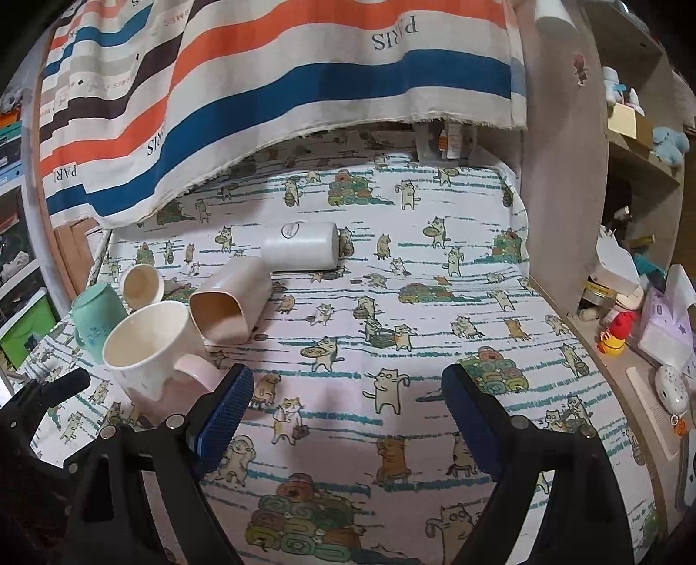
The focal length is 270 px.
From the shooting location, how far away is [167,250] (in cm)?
49.2

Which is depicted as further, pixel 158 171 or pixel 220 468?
pixel 158 171

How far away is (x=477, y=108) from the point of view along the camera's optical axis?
0.931 feet

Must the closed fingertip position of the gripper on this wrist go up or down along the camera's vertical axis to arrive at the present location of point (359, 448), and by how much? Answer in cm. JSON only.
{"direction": "down", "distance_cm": 7.7}

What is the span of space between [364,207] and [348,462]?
0.382m

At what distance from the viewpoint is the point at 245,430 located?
185 millimetres

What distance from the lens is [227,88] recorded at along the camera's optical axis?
0.285m

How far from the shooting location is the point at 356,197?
43.2 cm

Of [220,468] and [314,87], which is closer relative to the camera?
[220,468]

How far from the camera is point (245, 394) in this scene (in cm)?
10.0

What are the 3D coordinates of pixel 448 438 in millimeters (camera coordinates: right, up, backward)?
(76, -110, -171)

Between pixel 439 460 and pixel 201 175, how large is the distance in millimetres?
453

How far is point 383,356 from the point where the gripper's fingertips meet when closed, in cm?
13.4

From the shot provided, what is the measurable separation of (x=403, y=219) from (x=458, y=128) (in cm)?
18.8

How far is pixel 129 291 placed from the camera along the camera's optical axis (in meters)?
0.329

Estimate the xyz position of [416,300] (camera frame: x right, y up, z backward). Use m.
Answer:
(0.088, -0.008, -0.339)

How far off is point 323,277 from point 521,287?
1.005 feet

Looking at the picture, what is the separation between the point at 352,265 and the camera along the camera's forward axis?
0.431 meters

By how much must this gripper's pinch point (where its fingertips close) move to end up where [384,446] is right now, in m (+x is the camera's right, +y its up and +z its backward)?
(0.026, -0.076, -0.044)

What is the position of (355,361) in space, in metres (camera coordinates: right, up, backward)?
(0.006, -0.065, -0.249)

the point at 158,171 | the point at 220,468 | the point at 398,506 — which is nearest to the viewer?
the point at 398,506

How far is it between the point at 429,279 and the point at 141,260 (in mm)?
635

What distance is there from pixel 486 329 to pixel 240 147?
16.81 inches

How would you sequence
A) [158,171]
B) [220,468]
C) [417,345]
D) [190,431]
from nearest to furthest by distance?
[190,431], [220,468], [417,345], [158,171]

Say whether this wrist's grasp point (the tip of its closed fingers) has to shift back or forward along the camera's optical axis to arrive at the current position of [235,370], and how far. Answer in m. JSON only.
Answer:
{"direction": "back", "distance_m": 0.025}

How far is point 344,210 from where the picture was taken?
44.4 centimetres

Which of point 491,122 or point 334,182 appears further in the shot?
point 334,182
